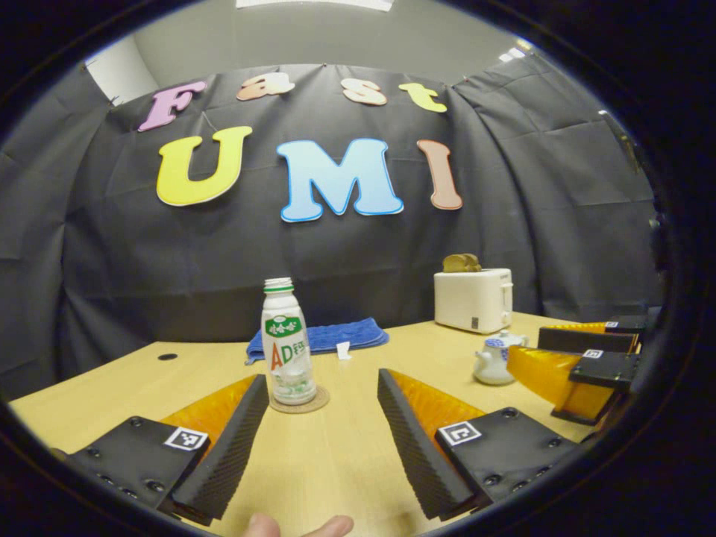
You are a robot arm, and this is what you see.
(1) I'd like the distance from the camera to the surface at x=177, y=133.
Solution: Depth: 56.3 cm.
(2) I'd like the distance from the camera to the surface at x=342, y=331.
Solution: Depth: 63.3 cm.
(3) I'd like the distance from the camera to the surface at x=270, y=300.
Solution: Depth: 29.6 cm.
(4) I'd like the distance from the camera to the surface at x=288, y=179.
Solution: Depth: 67.3 cm.
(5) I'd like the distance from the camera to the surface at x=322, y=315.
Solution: Depth: 68.3 cm.
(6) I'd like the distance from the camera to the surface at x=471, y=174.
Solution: Depth: 87.1 cm.
